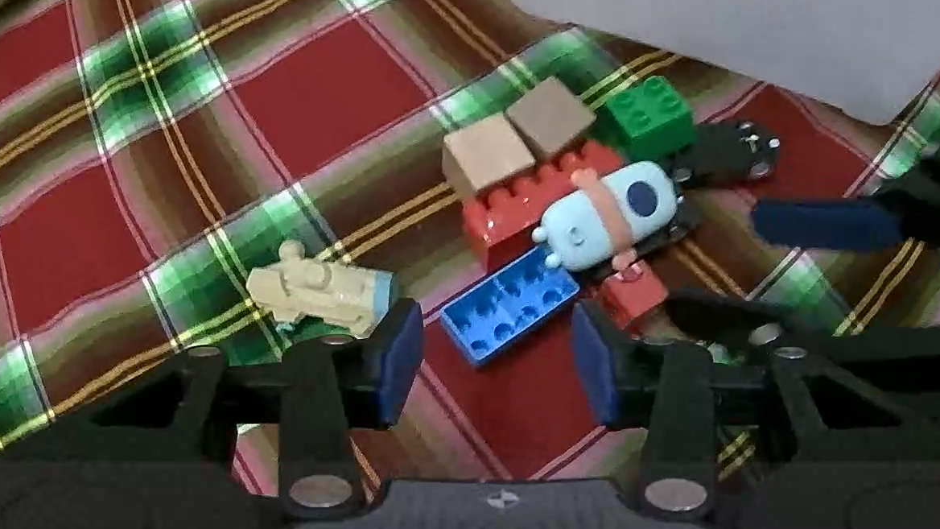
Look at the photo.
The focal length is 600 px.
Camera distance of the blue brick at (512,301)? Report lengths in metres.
I'd estimate 0.225 m.
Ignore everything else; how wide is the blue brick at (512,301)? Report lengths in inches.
I'd put it at 1.0 in.
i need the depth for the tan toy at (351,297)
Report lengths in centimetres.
About 22.3 cm.
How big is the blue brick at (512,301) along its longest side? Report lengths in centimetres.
My estimate is 5.1 cm.
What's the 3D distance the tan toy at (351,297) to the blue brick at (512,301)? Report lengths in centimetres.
Roughly 6.2 cm.
